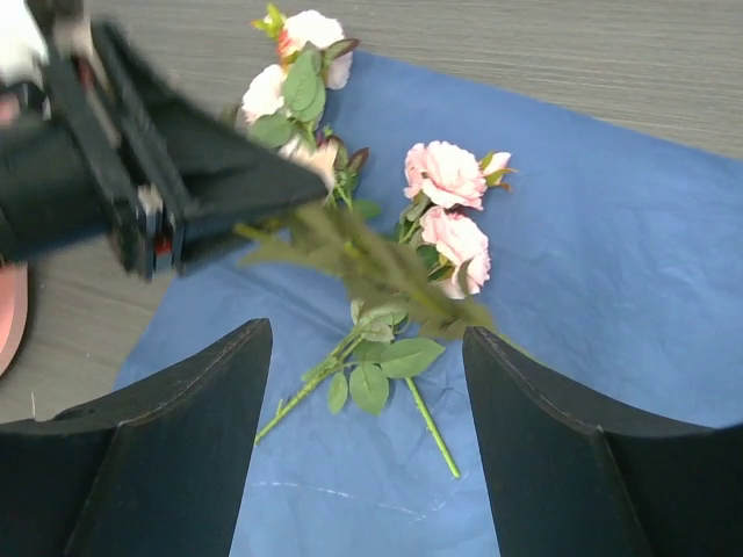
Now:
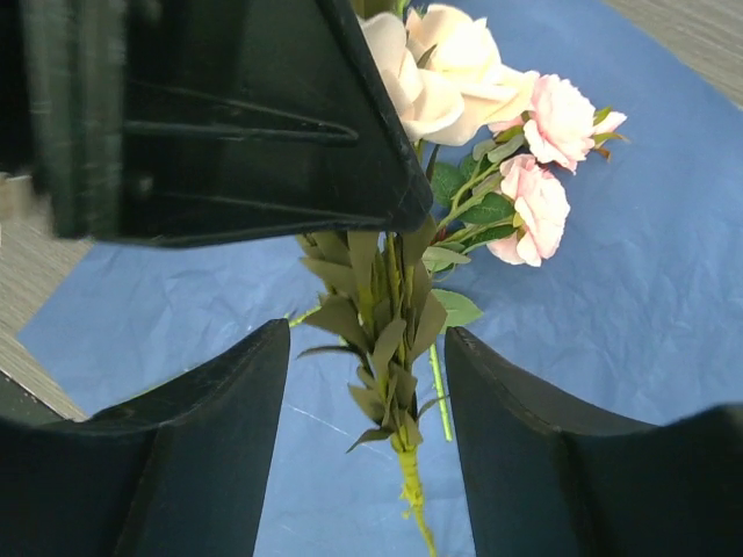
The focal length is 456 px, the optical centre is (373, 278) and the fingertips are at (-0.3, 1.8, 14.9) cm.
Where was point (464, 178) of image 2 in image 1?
[397, 239]
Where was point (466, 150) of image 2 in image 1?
[394, 219]
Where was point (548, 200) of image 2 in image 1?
[459, 235]
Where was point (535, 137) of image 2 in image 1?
[433, 190]
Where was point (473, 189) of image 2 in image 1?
[406, 247]
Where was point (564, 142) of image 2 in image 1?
[457, 187]
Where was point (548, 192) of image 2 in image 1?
[457, 229]
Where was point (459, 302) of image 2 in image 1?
[422, 344]
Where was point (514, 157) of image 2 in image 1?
[427, 211]
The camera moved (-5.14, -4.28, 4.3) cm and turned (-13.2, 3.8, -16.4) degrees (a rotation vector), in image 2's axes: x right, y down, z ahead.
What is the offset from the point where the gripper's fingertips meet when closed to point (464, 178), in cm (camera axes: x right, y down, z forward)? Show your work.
Same point in image 1: (397, 239)
Lens distortion: small
With the camera's turn undone = (397, 239) rotated by (13.2, -3.8, 16.4) degrees = (393, 135)
Shift in x = 393 - 464 = -71 px
Pixels from centre = 393 - 373 = 20 px
Depth = (focal length * move right - pixels from centre * move ahead) / shift = (456 * (-5.14) - 20 * 4.3) / (-71) = (-2343.84 - 86) / (-71) = -2429.84 / (-71) = 34.2 cm
Right of the camera = (x - centre x) * depth / focal length = (464 - 373) * 34.2 / 456 = 6.8 cm
Down from the camera = (y - centre y) * depth / focal length = (178 - 278) * 34.2 / 456 = -7.5 cm
From the fingertips = (right, down, depth) - fingertips = (6.8, -7.5, 34.2) - (-0.3, 1.8, 14.9) = (7.1, -9.3, 19.3) cm
If I closed now, would that point be between the fingertips? no
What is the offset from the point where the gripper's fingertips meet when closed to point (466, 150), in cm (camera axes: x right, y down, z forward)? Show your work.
Same point in image 1: (394, 219)
Lens distortion: small
With the camera's turn undone = (394, 219) rotated by (13.2, -3.8, 16.4) degrees = (397, 113)
Shift in x = 397 - 466 = -69 px
Pixels from centre = 397 - 373 = 24 px
Depth = (focal length * move right - pixels from centre * move ahead) / shift = (456 * (-5.14) - 24 * 4.3) / (-69) = (-2343.84 - 103.2) / (-69) = -2447.04 / (-69) = 35.5 cm
Right of the camera = (x - centre x) * depth / focal length = (466 - 373) * 35.5 / 456 = 7.2 cm
Down from the camera = (y - centre y) * depth / focal length = (150 - 278) * 35.5 / 456 = -10.0 cm
From the fingertips = (right, down, depth) - fingertips = (7.2, -10.0, 35.5) - (-0.3, 1.8, 14.9) = (7.5, -11.8, 20.6) cm
If I closed now, would that point be between the fingertips? no
